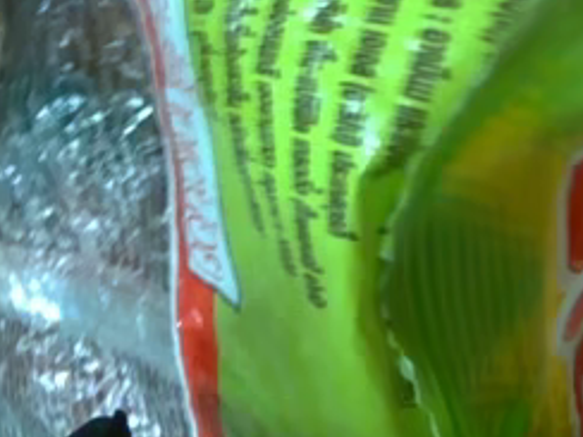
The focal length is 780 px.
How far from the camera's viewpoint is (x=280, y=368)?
8.3 centimetres

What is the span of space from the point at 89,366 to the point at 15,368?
0.070 feet

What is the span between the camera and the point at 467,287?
0.071 metres

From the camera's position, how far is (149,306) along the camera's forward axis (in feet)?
0.319

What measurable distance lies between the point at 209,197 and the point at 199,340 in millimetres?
19

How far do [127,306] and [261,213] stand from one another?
0.032 m

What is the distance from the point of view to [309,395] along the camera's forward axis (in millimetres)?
82

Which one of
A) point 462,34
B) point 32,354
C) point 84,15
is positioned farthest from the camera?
point 32,354

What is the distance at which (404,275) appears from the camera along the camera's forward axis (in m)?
0.070

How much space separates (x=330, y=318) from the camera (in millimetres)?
75

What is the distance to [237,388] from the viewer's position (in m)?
0.090

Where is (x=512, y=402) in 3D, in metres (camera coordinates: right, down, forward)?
(0.022, 0.018, 0.077)

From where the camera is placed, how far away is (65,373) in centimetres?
11.8

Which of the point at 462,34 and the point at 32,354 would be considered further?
the point at 32,354

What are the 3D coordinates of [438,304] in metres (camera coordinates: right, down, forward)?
(0.014, 0.008, 0.071)

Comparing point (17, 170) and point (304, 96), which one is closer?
point (304, 96)

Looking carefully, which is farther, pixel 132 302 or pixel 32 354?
pixel 32 354

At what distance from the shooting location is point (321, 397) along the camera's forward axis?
81mm

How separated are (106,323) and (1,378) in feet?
0.121

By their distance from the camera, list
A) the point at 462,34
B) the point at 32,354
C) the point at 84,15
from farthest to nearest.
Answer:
the point at 32,354 → the point at 84,15 → the point at 462,34

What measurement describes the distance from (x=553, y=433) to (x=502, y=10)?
46mm

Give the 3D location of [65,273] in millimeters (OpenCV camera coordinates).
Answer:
(-30, 7, 107)

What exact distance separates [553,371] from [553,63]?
1.32 inches
